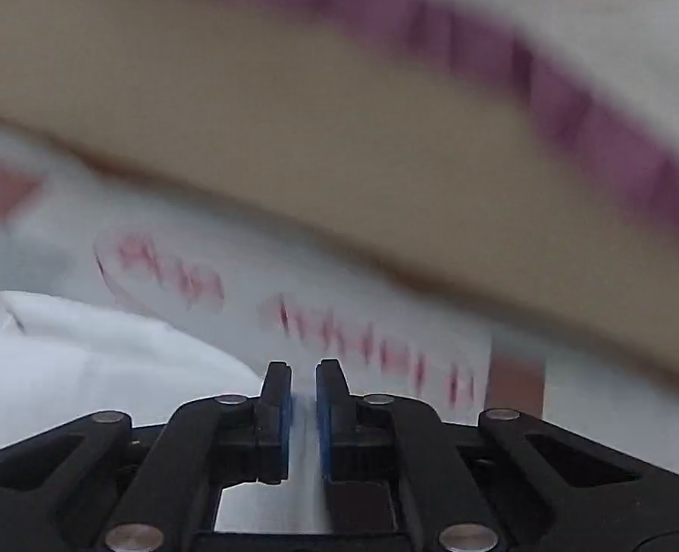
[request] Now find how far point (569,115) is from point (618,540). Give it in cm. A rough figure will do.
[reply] 29 centimetres
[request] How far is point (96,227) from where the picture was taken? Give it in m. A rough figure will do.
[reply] 0.43 metres
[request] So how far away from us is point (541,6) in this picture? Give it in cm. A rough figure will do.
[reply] 27 centimetres
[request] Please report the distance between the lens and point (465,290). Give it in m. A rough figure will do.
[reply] 0.43 metres
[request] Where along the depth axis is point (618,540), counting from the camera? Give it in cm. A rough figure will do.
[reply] 6 centimetres
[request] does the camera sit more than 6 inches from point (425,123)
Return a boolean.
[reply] True
